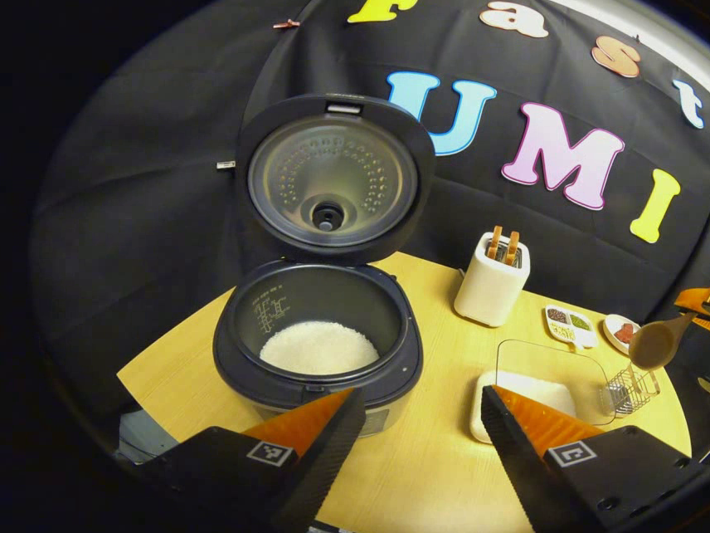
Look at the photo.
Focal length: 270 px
From the camera's point of view, how much farther is the white toaster at column 492, row 278 than the dark rice cooker at column 318, row 365? Use cm. No need to be exact. Format: JSON Answer: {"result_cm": 12}
Please tell me the depth of the divided dish at column 571, row 322 as seen from the camera. Use cm. No need to be exact. Format: JSON Answer: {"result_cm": 51}
How far from the camera would you say the spot at column 328, row 256 is? Use cm. No need to be exact. Format: JSON Answer: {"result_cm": 38}
Estimate how far from the lens the spot at column 621, row 291 is. Use cm. No need to be exact. Format: JSON Answer: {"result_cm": 57}
How far away does the spot at column 566, row 207 sit from the point where this was shot? Use cm. No need to be exact. Format: JSON Answer: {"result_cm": 57}
